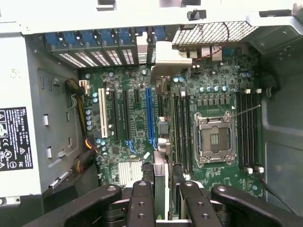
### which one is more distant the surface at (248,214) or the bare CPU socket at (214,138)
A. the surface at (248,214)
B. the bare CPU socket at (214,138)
B. the bare CPU socket at (214,138)

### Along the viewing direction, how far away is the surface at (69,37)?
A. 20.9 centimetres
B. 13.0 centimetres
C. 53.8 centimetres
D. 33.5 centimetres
A. 20.9 centimetres

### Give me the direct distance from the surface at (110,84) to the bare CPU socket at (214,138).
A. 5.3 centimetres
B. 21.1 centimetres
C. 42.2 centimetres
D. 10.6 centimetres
B. 21.1 centimetres

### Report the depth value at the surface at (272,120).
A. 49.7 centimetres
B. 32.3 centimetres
B. 32.3 centimetres

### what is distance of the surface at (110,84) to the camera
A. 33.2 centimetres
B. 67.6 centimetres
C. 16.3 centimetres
A. 33.2 centimetres

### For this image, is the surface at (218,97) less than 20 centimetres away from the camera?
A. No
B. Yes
A. No

